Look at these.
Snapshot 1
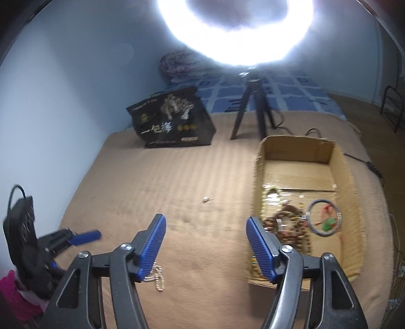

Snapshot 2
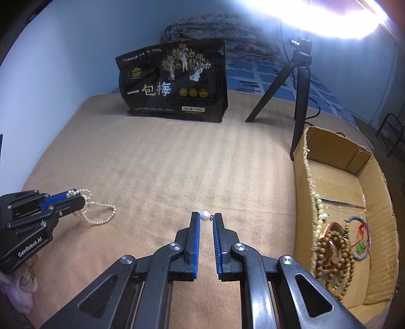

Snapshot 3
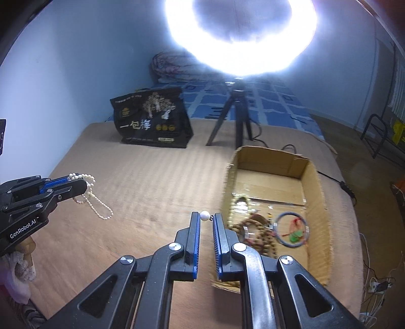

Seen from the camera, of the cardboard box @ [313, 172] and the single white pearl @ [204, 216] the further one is the cardboard box.
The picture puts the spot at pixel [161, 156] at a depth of 40.1 centimeters.
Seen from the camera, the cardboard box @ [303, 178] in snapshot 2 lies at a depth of 15.4 centimeters.
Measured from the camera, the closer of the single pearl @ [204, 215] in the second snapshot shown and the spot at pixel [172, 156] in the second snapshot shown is the single pearl @ [204, 215] in the second snapshot shown.
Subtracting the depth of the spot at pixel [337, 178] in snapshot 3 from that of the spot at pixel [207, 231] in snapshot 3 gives -5.8 centimeters.
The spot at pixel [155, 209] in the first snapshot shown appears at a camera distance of 32.8 centimeters.
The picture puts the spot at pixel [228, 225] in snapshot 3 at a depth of 25.3 centimeters.
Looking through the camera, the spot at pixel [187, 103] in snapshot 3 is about 66.4 centimeters away.
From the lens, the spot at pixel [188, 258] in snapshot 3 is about 7.1 centimeters away.
